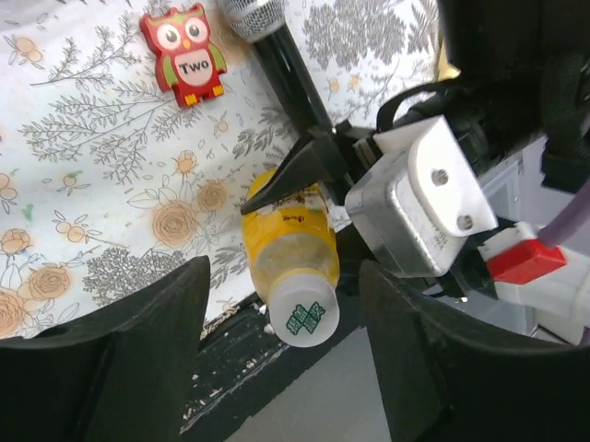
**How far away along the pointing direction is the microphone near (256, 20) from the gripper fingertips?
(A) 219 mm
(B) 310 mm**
(A)

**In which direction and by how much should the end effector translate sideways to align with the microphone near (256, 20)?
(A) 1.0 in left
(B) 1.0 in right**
(A)

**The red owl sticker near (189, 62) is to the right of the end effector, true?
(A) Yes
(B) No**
(B)

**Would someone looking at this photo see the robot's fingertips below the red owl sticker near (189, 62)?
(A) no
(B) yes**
(B)

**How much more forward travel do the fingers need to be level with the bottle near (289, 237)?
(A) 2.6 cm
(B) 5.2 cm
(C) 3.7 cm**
(C)

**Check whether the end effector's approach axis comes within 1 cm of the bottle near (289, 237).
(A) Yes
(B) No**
(B)

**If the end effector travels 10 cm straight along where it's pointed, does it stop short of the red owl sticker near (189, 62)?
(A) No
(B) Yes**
(B)

